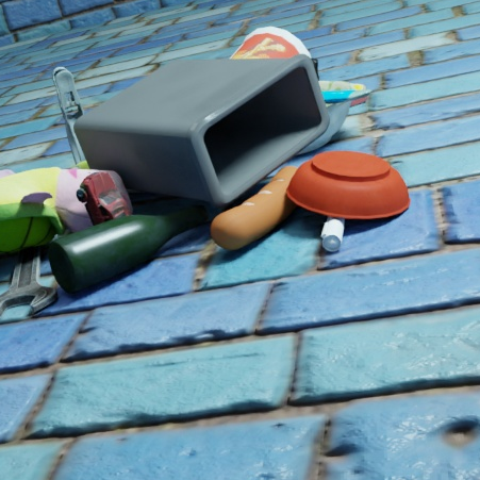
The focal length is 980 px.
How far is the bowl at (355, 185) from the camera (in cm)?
96.7
